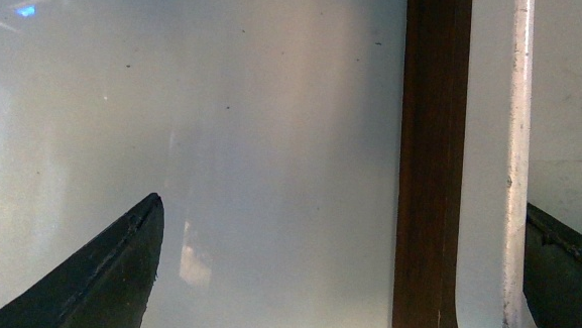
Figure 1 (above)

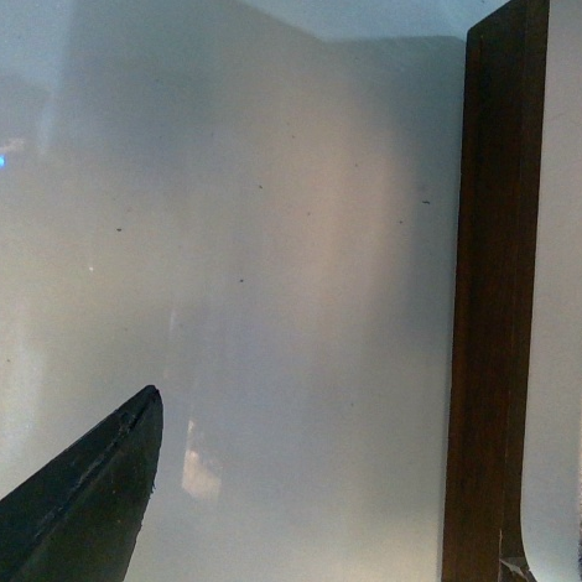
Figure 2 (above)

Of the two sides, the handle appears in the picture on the right.
